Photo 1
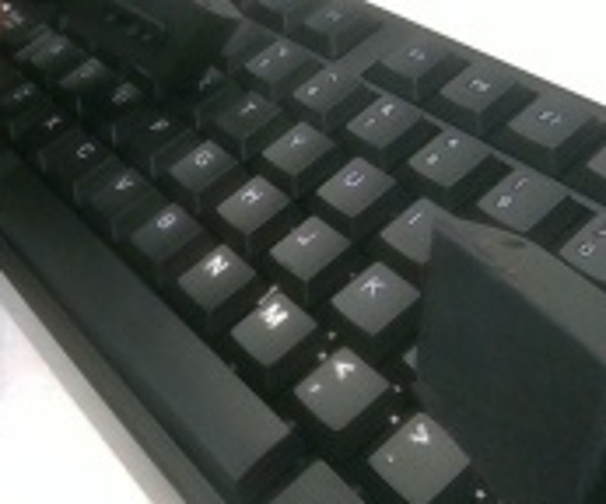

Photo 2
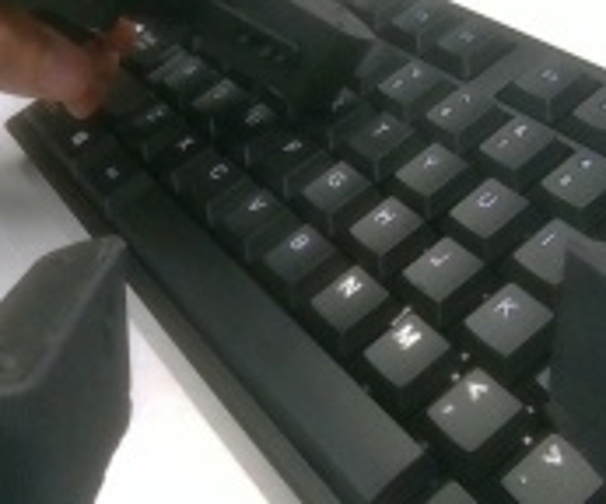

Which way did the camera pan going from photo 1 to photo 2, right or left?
left
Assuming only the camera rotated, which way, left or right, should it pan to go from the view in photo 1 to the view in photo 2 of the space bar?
left
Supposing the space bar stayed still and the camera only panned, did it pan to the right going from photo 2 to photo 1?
yes
